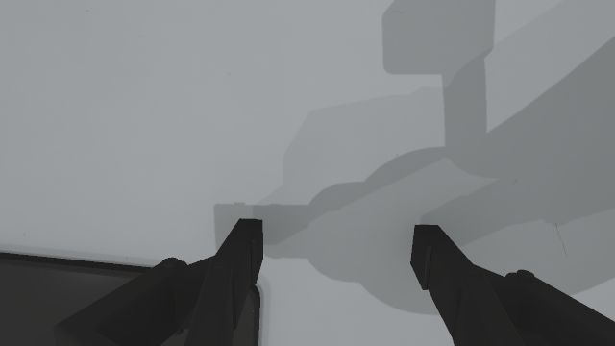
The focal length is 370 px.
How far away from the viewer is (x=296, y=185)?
153 mm

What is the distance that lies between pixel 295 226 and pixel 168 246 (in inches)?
2.26

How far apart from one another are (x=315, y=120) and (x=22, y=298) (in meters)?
0.15

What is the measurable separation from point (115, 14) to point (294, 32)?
0.07 metres

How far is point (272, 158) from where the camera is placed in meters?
0.15

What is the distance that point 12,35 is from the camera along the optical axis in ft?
0.47

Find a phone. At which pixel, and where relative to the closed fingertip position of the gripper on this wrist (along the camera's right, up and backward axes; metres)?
[70, 289], offset (-0.117, -0.023, -0.011)

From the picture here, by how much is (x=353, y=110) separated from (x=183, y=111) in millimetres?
67

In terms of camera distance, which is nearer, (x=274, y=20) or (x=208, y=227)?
(x=274, y=20)

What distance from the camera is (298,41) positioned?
13.7 centimetres

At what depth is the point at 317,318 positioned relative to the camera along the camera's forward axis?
170 mm

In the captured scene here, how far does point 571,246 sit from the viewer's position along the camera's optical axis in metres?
0.15

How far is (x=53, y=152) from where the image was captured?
15.6 cm

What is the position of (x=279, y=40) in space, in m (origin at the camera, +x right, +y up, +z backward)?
(-0.010, 0.049, -0.138)

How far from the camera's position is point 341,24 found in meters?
0.14

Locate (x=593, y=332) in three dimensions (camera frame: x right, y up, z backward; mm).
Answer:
(69, -38, -90)

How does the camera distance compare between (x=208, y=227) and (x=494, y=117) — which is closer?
(x=494, y=117)
